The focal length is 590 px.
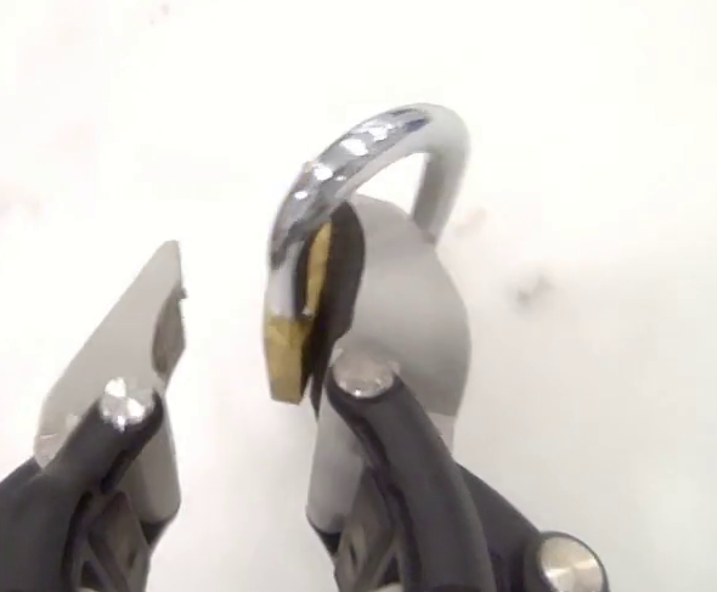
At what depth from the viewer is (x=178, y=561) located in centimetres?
16.6

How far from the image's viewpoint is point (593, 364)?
0.140m

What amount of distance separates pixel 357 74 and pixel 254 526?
136mm

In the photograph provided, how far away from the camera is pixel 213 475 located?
0.168 m

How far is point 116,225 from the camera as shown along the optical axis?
20.5cm

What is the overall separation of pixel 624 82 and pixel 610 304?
5.6cm

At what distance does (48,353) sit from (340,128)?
0.136 meters

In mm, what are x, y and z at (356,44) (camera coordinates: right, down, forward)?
(-1, -79, 182)

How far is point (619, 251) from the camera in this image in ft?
0.467

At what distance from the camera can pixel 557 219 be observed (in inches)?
5.87

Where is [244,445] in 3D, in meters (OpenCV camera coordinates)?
(-0.033, 0.043, 0.167)

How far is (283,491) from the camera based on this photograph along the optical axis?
159 millimetres

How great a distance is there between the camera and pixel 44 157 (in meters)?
0.233

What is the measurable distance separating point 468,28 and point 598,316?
0.088 meters

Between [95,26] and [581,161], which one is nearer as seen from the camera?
[581,161]

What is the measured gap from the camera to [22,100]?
24.9 cm

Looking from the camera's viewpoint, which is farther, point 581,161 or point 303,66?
point 303,66

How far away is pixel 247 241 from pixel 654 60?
0.118 m

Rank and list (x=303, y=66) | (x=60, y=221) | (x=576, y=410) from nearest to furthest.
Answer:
(x=576, y=410)
(x=303, y=66)
(x=60, y=221)

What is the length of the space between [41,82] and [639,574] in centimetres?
28.0

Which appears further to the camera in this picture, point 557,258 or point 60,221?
point 60,221

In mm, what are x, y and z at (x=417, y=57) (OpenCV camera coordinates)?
(17, -70, 173)

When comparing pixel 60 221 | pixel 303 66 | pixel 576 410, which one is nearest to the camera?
pixel 576 410
